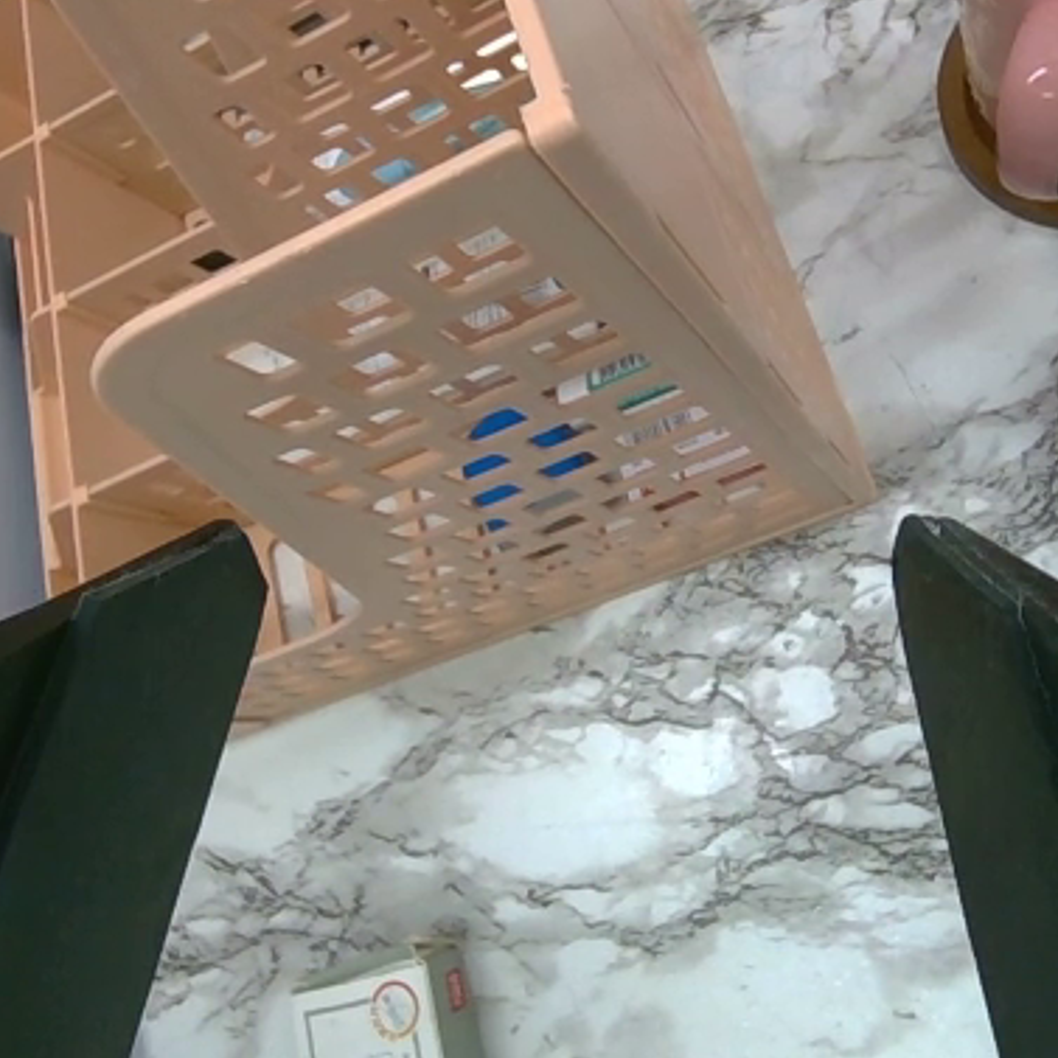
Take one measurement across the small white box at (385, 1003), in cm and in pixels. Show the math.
Physical size ≈ 6.2 cm
Edge pixels: (290, 1003), (475, 1003)
Size in the image = 475 − 290 = 185 px
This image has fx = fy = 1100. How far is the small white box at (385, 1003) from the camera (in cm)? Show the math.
Depth = focal length × physical size ÷ size in the image = 1100 × 6.2 ÷ 185 = 36.9 cm
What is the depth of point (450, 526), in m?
0.274
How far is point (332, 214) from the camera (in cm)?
27.4
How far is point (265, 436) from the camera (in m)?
0.192
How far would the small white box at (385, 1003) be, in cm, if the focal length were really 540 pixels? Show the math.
Depth = focal length × physical size ÷ size in the image = 540 × 6.2 ÷ 185 = 18.1 cm
